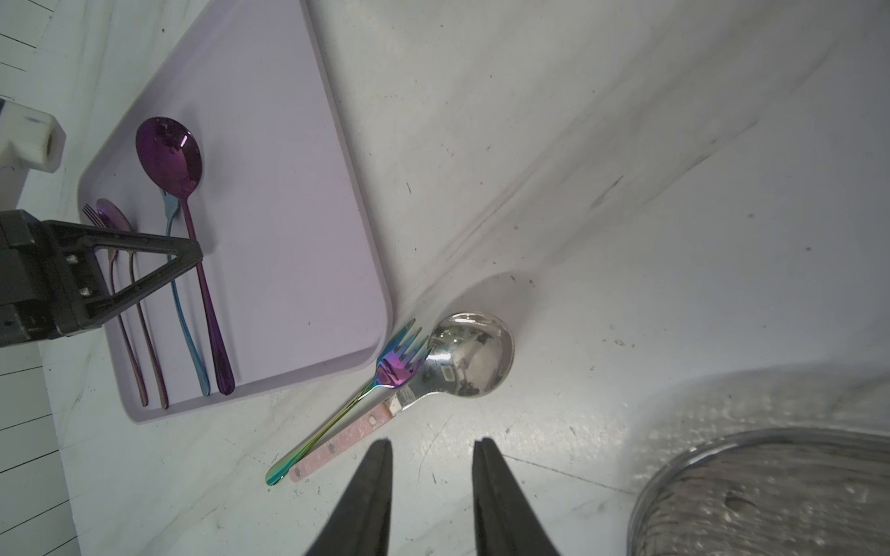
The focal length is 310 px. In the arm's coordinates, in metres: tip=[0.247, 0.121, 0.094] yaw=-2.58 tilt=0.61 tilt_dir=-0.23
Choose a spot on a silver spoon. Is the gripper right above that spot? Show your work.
Silver spoon: at (469, 356)
Where the gripper would land: (493, 386)
Gap right in the image: about -0.010 m
Gap up in the image: about 0.014 m
Image right, in the arm's axes = (cos(yaw), sin(yaw)) = (cos(-2.58), sin(-2.58)) = (-0.846, -0.533)
Image up, in the arm's axes = (-sin(yaw), cos(yaw)) = (0.533, -0.846)
Move = gap right * image right + gap up * image up = -0.010 * (-0.846, -0.533) + 0.014 * (0.533, -0.846) = (0.016, -0.007) m
New position = tip + move = (0.247, 0.121) + (0.016, -0.007) = (0.263, 0.114) m
Distance to move = sqrt(0.016^2 + (-0.007)^2) = 0.017 m
Lined up (within 0.02 m)? 0.017 < 0.02, so yes
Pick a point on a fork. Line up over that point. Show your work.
Fork: at (182, 315)
Where the gripper would land: (493, 386)
Gap right in the image: about -0.303 m
Gap up in the image: about 0.007 m
Image right, in the arm's axes = (cos(yaw), sin(yaw)) = (cos(-2.58), sin(-2.58)) = (-0.846, -0.533)
Image up, in the arm's axes = (-sin(yaw), cos(yaw)) = (0.533, -0.846)
Move = gap right * image right + gap up * image up = -0.303 * (-0.846, -0.533) + 0.007 * (0.533, -0.846) = (0.260, 0.156) m
New position = tip + move = (0.247, 0.121) + (0.260, 0.156) = (0.507, 0.277) m
Distance to move = sqrt(0.260^2 + 0.156^2) = 0.303 m
Lined up already (within 0.02 m)? 0.303 >= 0.02, so no
